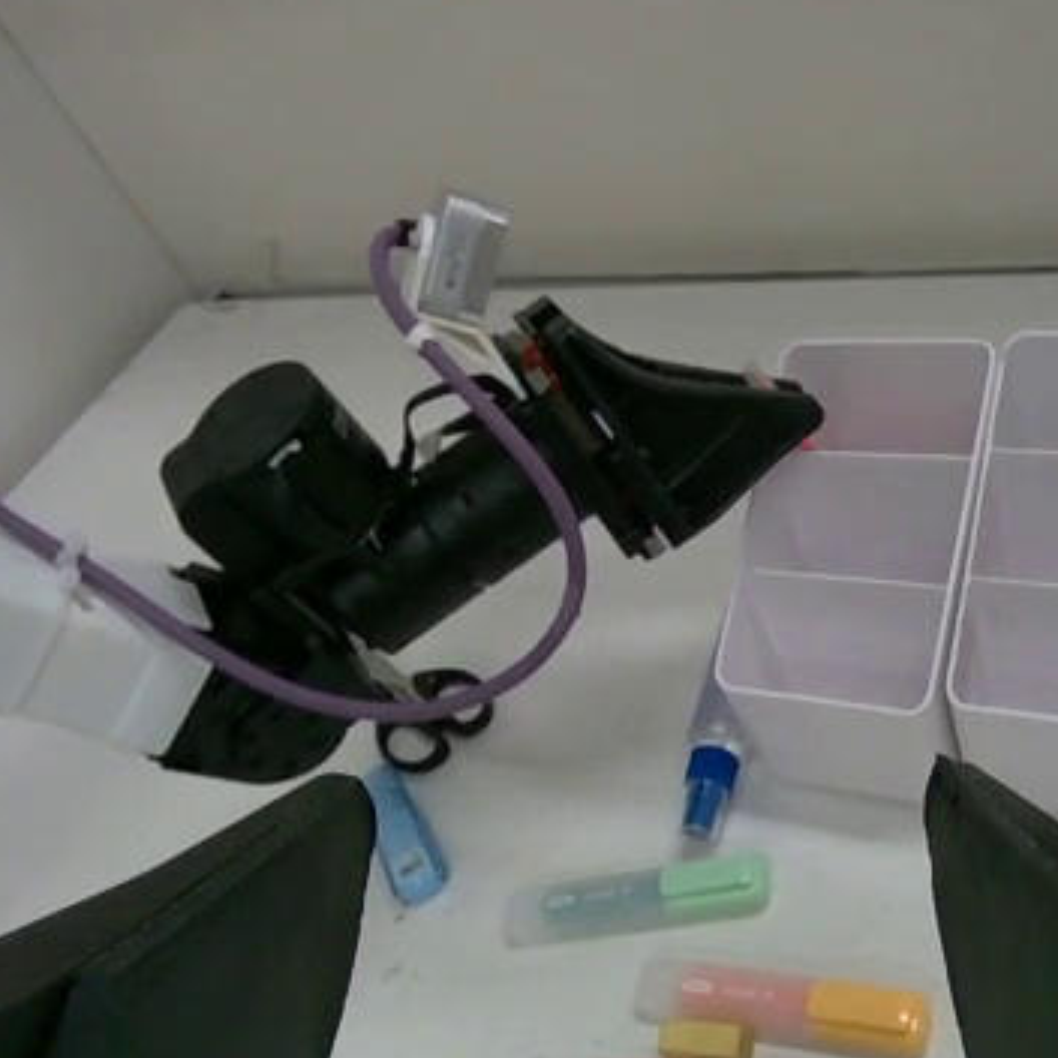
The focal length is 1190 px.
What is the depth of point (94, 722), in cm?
41.4
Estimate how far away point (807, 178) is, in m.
0.761
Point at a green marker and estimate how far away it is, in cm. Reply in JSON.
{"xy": [719, 888], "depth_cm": 49.8}
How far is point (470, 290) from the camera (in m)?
0.423
